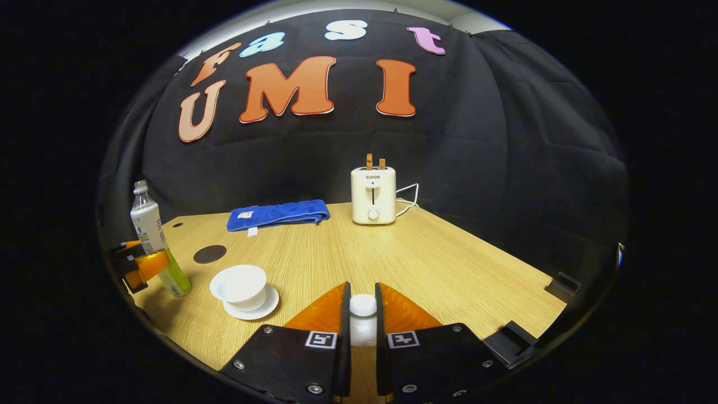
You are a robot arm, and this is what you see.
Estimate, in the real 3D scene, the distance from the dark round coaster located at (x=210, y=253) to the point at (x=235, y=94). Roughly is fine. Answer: 713 mm
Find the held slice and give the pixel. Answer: can't see any held slice
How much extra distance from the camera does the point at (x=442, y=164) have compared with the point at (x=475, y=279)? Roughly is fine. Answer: 563 mm
